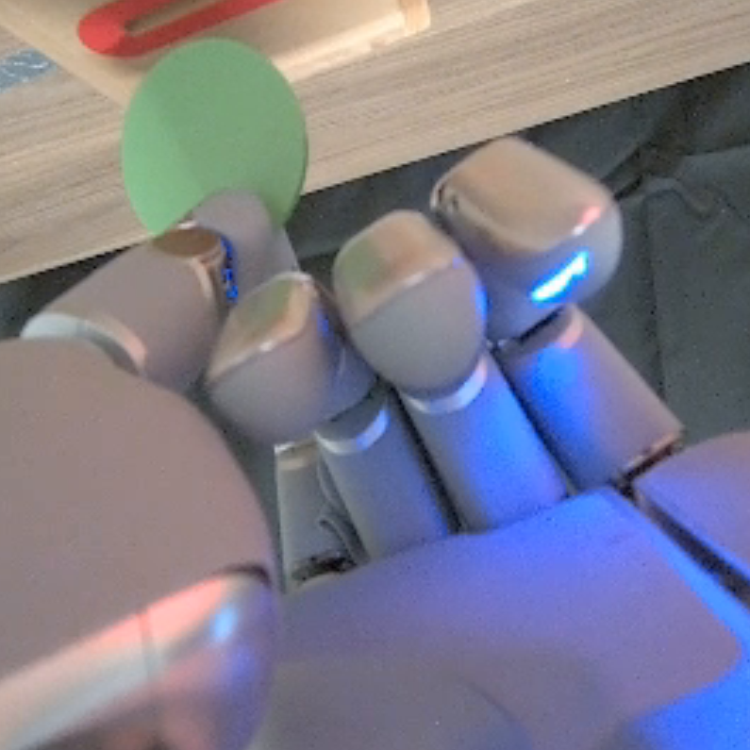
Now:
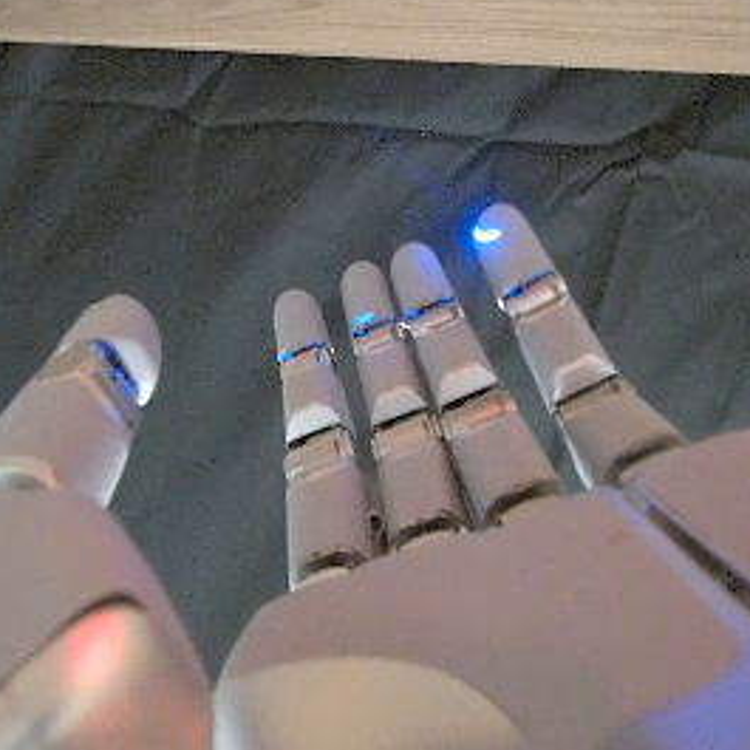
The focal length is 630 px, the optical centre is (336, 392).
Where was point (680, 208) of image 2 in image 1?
[699, 212]
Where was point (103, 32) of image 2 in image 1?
[61, 253]
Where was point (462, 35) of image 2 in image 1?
[438, 129]
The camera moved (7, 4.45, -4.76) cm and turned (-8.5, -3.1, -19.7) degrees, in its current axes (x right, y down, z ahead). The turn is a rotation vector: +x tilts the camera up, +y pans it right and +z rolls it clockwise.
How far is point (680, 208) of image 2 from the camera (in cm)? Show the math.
Same point in image 1: (699, 212)
Lens distortion: small, but non-square pixels can throw off triangulation
Estimated depth ≈ 49.8 cm
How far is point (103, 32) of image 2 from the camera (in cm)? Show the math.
Same point in image 1: (61, 253)
Lens distortion: small, but non-square pixels can throw off triangulation
Estimated depth ≈ 58.7 cm
